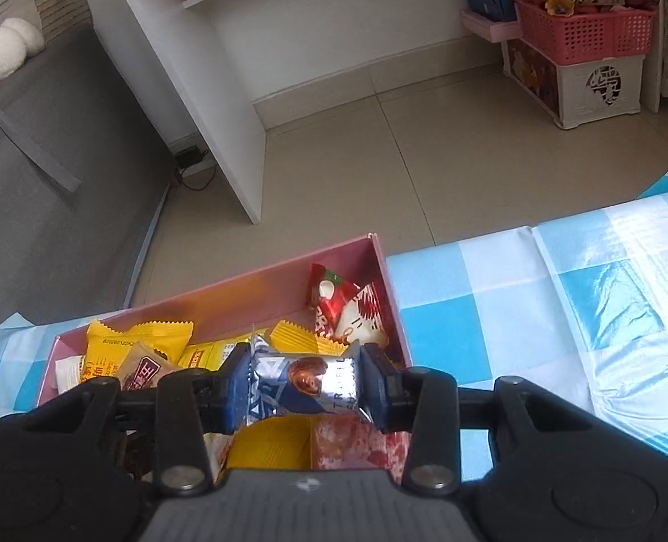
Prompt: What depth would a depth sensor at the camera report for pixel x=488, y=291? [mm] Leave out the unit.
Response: 239

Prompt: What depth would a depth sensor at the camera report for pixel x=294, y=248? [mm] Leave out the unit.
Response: 793

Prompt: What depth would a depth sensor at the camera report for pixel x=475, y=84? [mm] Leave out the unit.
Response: 984

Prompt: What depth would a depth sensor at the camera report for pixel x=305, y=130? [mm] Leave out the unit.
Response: 1061

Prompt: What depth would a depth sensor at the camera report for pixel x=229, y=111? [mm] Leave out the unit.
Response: 845

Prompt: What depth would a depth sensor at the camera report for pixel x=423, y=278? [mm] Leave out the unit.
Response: 260

